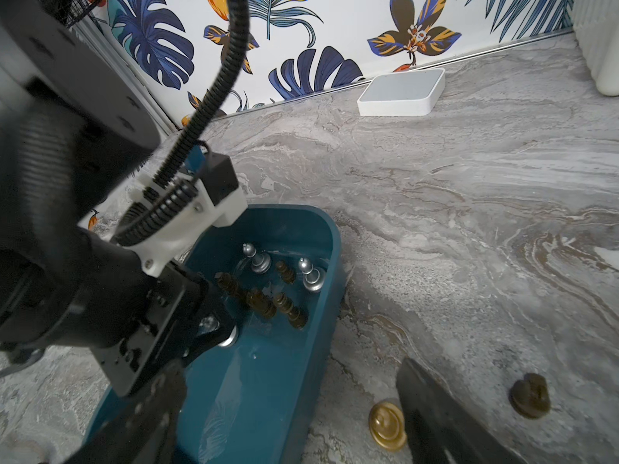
Please estimate how far the spot at column 489, row 61 lies from the spot at column 24, row 435. Measure in centimeters. Leave out the unit.
74.4
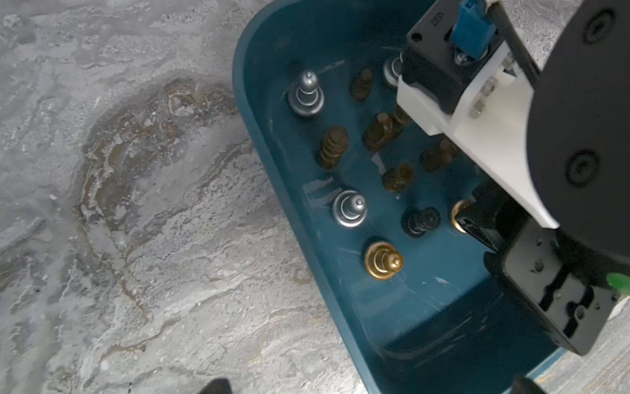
Please estimate how far the spot at column 355, row 233 lies from the spot at column 172, row 104. Measure in centimeters. Leave out the unit.
14.5
